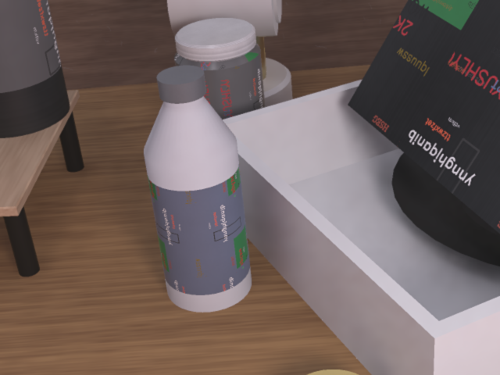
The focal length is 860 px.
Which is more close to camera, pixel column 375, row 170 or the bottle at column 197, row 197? the bottle at column 197, row 197
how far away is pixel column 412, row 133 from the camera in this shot 630 mm
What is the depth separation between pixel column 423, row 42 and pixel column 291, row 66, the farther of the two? 565 mm
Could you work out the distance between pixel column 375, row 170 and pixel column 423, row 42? 138 mm
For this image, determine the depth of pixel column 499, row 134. 570 mm
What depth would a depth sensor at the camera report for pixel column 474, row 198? 575 mm
